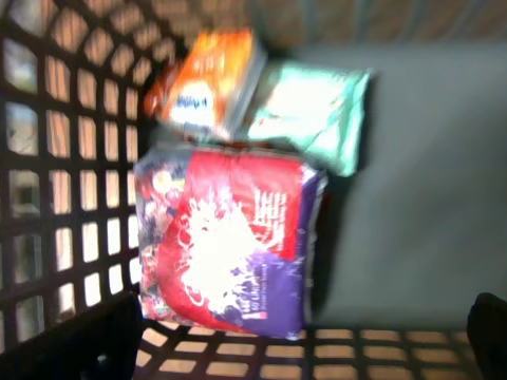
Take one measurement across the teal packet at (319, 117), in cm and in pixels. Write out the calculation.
Actual span ≈ 8.8 cm
Opposite edges: (249, 107), (361, 124)
Span in pixels = √((361 - 249)² + (124 - 107)²) = 113 px
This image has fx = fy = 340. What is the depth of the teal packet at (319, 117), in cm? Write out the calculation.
Depth = focal length · actual span / span in pixels = 340 · 8.8 / 113 = 26.5 cm
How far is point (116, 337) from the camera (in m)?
0.084
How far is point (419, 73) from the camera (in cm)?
27.9
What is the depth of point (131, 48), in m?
0.242
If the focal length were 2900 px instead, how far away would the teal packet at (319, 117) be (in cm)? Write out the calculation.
Depth = focal length · actual span / span in pixels = 2900 · 8.8 / 113 = 225.8 cm
